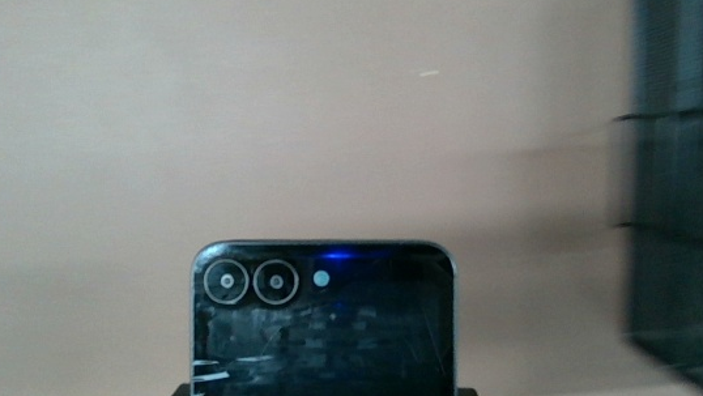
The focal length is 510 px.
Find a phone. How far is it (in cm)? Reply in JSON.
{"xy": [323, 371], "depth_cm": 13.8}
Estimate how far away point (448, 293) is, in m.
0.139
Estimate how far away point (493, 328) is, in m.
0.429
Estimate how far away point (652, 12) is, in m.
0.374
